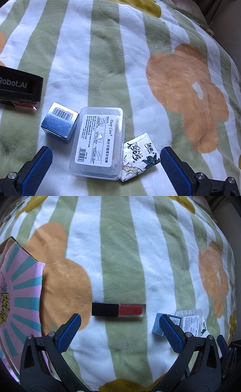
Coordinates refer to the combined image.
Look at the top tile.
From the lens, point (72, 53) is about 0.224 m away.
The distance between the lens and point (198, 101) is 0.251 m.
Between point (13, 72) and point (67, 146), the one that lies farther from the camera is point (67, 146).
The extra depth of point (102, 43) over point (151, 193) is 0.123 m.
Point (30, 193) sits 0.050 m from the camera.
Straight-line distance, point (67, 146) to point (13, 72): 0.116 m.
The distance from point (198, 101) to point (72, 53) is 0.280 m.
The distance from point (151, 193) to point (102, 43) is 0.273 m.
